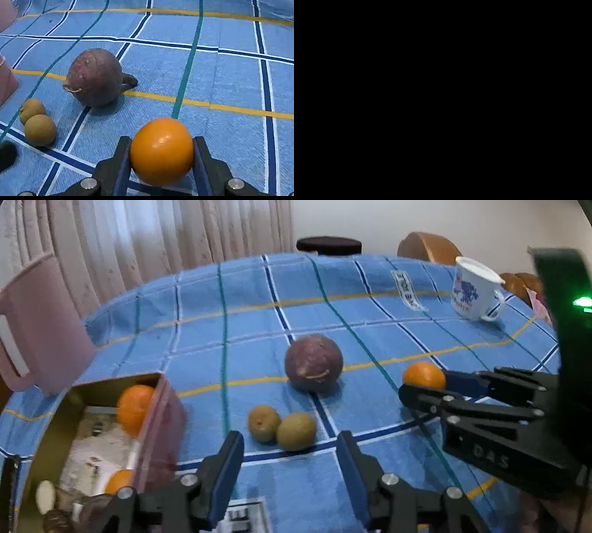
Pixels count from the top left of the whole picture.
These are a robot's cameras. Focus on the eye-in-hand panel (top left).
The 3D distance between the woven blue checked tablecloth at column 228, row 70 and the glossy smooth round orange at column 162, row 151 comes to 0.127 m.
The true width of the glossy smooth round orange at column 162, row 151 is 0.033 m.
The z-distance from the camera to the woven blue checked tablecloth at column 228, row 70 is 0.201 m.
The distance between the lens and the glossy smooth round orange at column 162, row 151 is 0.102 m.
